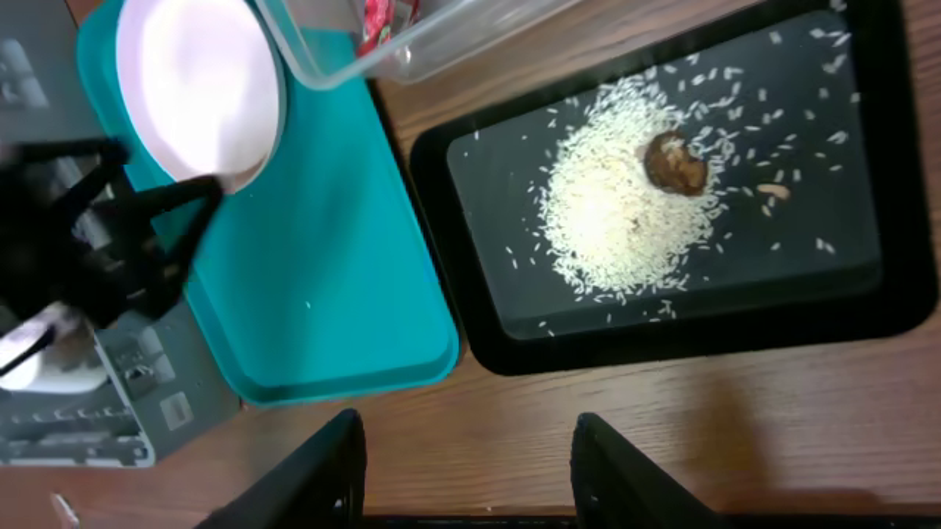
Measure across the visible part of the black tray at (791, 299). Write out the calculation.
Physical span ≈ 19.4 cm
Edges: (651, 47), (690, 355)
Span in the image = √((690 - 651)² + (355 - 47)²) = 310 px
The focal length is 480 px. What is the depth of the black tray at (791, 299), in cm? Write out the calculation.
Depth = focal length · physical span / span in the image = 480 · 19.4 / 310 = 30.0 cm
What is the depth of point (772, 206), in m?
0.288
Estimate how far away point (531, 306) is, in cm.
37.2
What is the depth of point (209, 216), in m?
0.281
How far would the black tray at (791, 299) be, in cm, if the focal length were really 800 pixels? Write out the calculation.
Depth = focal length · physical span / span in the image = 800 · 19.4 / 310 = 50.1 cm
